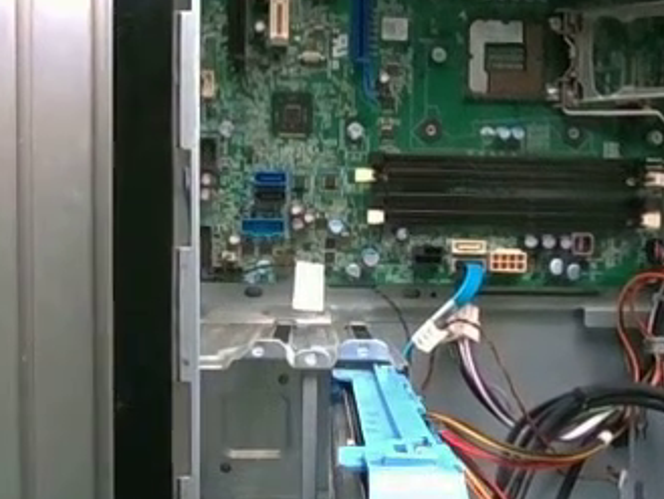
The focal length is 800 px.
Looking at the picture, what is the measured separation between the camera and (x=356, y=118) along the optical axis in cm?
41.3

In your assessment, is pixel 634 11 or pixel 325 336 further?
pixel 634 11

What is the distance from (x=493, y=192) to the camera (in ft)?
1.35

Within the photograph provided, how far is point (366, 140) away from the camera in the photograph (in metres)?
0.41

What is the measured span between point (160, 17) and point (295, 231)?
17.3cm

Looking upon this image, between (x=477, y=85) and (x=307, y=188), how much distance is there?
4.01 inches

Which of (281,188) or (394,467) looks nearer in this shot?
(394,467)

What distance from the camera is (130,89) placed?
25.3cm

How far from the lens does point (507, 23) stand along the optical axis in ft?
1.35

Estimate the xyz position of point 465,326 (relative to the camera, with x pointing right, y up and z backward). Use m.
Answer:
(0.069, -0.040, -0.412)

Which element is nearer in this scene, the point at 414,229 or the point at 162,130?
the point at 162,130

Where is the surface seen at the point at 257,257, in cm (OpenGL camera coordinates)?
(-3.8, -0.4, -41.2)

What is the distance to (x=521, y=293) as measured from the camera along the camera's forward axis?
0.43 m

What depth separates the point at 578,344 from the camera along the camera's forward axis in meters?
0.43

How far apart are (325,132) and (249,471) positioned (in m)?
0.19

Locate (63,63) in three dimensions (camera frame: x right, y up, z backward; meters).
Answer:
(-0.141, 0.098, -0.425)

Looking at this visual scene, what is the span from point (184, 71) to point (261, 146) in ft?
0.49

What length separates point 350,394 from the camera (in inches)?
9.48

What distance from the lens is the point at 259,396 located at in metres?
0.43

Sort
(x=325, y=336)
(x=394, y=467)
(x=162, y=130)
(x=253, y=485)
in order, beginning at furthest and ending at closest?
(x=253, y=485)
(x=325, y=336)
(x=162, y=130)
(x=394, y=467)

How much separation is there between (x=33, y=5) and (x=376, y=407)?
318 mm

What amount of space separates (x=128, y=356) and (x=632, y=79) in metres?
0.29

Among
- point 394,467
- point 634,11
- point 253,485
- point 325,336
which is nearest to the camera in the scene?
point 394,467
